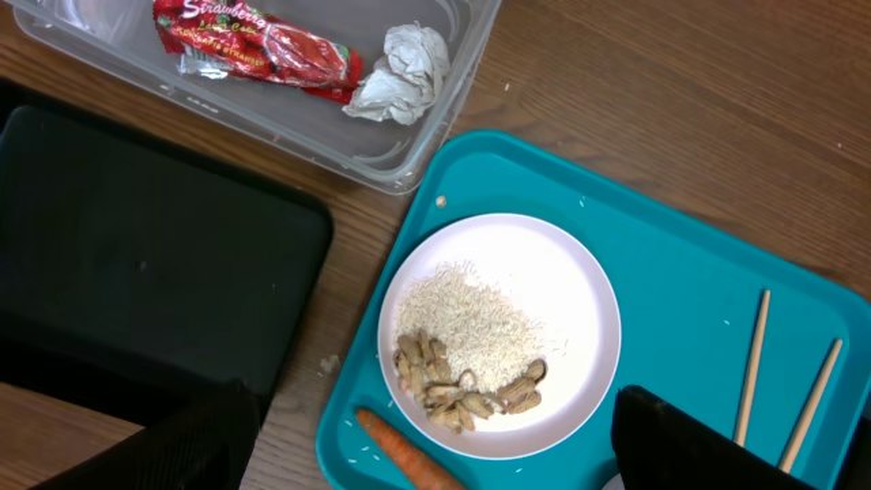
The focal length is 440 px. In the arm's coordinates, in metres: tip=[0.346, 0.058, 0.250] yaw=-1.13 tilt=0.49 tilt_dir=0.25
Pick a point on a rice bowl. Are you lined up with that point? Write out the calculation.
Rice bowl: pixel (572, 313)
Spot straight below the gripper: (402, 297)
Offset right in the picture ≈ 0.135 m
Offset up in the picture ≈ -0.013 m
Picture right, in the arm's axes = (cos(yaw), sin(yaw)) = (cos(-1.13), sin(-1.13)) = (0.427, -0.904)
Picture up, in the arm's axes = (-sin(yaw), cos(yaw)) = (0.904, 0.427)
Move = offset right × picture right + offset up × picture up = 0.135 × (0.427, -0.904) + (-0.013) × (0.904, 0.427) = (0.046, -0.128) m
New position = tip + move = (0.346, 0.058) + (0.046, -0.128) = (0.392, -0.070) m
Length of the move = √(0.046² + (-0.128)²) = 0.136 m
Lined up (within 0.02 m)? 0.136 ≥ 0.02, so no
